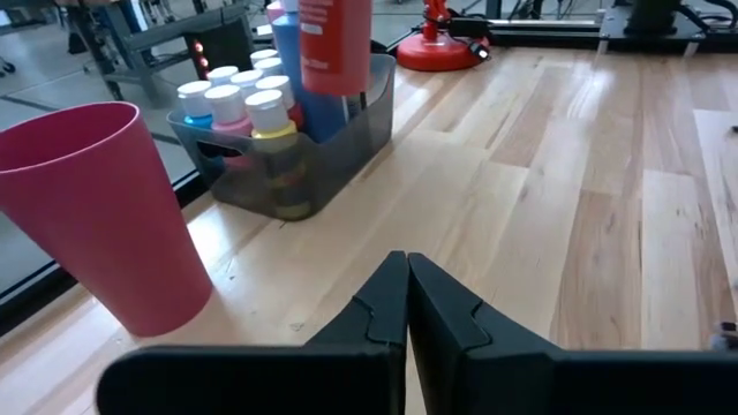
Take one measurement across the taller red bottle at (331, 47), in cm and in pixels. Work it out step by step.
Physical size ≈ 4.8 cm
Edges: (301, 47), (369, 47)
Apparent size = 369 - 301 = 68 px
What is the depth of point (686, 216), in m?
0.27
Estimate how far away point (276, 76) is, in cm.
30.0
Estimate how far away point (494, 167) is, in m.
0.35
